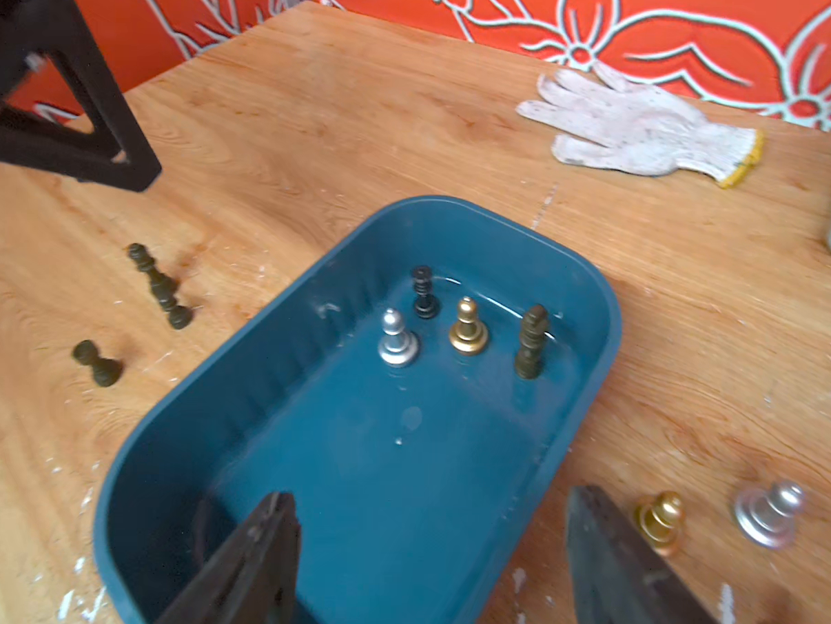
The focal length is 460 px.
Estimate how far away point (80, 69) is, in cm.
18.1
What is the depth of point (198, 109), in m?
0.560
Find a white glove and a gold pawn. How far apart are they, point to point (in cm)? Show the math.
White glove: pixel (650, 134), depth ≈ 43.0 cm
Gold pawn: pixel (470, 329), depth ≈ 29.9 cm
Offset in the image plane ≈ 23.1 cm
Depth offset = 43.0 - 29.9 = 13.1 cm
Distance = sqrt(offset in the image plane^2 + depth offset^2) = sqrt(23.1^2 + 13.1^2) = 26.6 cm
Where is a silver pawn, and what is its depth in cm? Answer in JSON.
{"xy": [765, 510], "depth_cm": 21.7}
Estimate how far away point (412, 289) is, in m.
0.342
